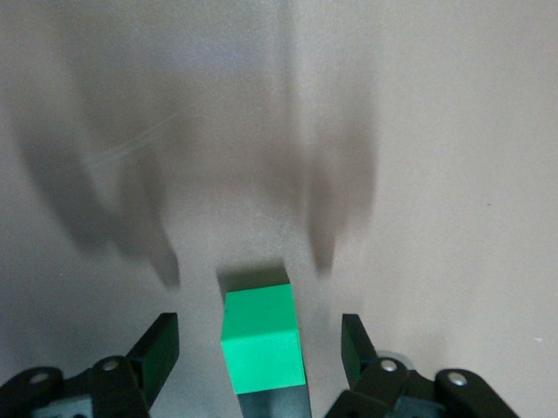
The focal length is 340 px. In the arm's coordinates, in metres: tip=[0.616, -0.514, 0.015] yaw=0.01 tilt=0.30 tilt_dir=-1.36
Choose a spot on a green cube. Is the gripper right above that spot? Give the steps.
Green cube: pixel (261, 338)
Spot straight below the gripper: (260, 340)
Offset right in the picture ≈ 0.001 m
Offset up in the picture ≈ 0.018 m
Picture right, in the arm's axes = (cos(yaw), sin(yaw)) = (cos(0.01), sin(0.01)) = (1.000, 0.010)
Picture up, in the arm's axes = (-sin(yaw), cos(yaw)) = (-0.010, 1.000)
Move = offset right * picture right + offset up * picture up = 0.001 * (1.000, 0.010) + 0.018 * (-0.010, 1.000) = (0.001, 0.018) m
Target = tip + move = (0.616, -0.514) + (0.001, 0.018) = (0.617, -0.496) m
Distance to move = sqrt(0.001^2 + 0.018^2) = 0.018 m
Lined up (within 0.02 m)? 0.018 < 0.02, so yes
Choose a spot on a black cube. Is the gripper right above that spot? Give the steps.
Black cube: pixel (275, 406)
Spot straight below the gripper: (260, 340)
Offset right in the picture ≈ 0.006 m
Offset up in the picture ≈ -0.021 m
Picture right, in the arm's axes = (cos(yaw), sin(yaw)) = (cos(0.01), sin(0.01)) = (1.000, 0.010)
Picture up, in the arm's axes = (-sin(yaw), cos(yaw)) = (-0.010, 1.000)
Move = offset right * picture right + offset up * picture up = 0.006 * (1.000, 0.010) + (-0.021) * (-0.010, 1.000) = (0.006, -0.021) m
Target = tip + move = (0.616, -0.514) + (0.006, -0.021) = (0.622, -0.535) m
Distance to move = sqrt(0.006^2 + (-0.021)^2) = 0.022 m
Lined up (within 0.02 m)? 0.022 >= 0.02, so no
